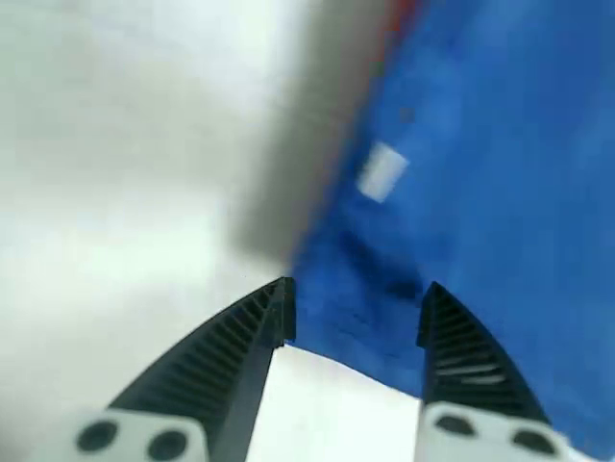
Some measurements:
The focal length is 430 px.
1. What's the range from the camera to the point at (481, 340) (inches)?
I'd say 4.0 inches.
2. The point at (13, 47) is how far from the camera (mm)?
The point at (13, 47) sits about 142 millimetres away.
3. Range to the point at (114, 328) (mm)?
Approximately 164 millimetres.
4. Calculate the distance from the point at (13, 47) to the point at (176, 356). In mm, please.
Close to 120 millimetres.
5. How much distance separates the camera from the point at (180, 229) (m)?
It's 0.160 metres away.
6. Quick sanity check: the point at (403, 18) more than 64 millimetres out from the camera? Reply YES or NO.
YES.
